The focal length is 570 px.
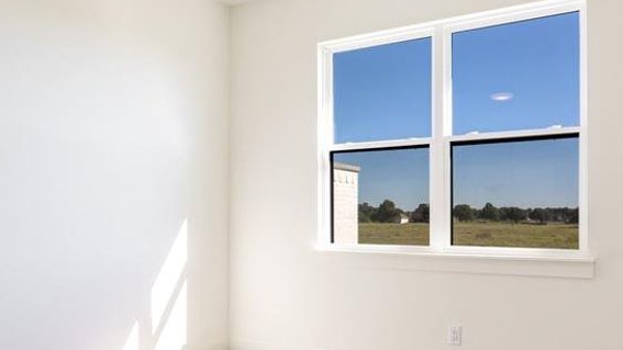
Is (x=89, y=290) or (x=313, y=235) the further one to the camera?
(x=313, y=235)

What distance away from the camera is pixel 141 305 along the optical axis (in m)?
3.85

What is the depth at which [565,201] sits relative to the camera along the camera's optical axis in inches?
131

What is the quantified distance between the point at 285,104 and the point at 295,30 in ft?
1.84

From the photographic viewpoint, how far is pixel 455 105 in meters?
3.79

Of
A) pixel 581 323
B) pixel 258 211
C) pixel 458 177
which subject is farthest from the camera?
pixel 258 211

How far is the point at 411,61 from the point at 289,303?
1.97 meters

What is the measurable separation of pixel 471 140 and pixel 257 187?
67.3 inches

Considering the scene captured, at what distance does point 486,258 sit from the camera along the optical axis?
136 inches

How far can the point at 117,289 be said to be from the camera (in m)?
3.70

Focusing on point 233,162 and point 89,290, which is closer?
point 89,290

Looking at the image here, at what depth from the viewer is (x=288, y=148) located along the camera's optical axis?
14.4ft

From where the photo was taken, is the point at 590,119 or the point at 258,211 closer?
the point at 590,119

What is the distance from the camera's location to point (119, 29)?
3831 millimetres

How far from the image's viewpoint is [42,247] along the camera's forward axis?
3.28 metres

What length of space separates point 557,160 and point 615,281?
0.77m

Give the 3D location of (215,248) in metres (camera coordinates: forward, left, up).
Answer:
(4.51, 0.74, -0.58)

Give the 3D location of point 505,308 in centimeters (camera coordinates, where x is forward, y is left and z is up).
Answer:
(337, -118, -81)

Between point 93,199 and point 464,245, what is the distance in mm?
2346

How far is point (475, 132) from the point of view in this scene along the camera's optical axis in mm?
3675

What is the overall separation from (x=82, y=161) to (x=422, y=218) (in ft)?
7.15

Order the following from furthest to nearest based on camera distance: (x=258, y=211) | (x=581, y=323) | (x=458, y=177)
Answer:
(x=258, y=211), (x=458, y=177), (x=581, y=323)

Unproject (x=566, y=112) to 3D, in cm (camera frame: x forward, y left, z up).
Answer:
(336, -151, 37)
